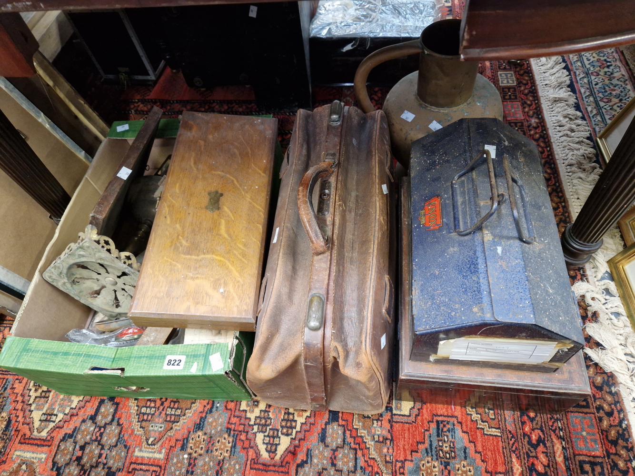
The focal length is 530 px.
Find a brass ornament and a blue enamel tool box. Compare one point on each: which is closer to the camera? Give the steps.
Brass ornament: at (96, 273), depth ≈ 92.1 cm
Blue enamel tool box: at (486, 253), depth ≈ 74.4 cm
Compare the depths: 74.4 < 92.1
Answer: blue enamel tool box
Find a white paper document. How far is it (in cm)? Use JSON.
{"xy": [500, 350], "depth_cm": 77.2}
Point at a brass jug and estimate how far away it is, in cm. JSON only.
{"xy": [430, 88], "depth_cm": 99.5}
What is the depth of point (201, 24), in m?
1.267
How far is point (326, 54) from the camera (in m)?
1.332
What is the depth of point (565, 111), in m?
1.280
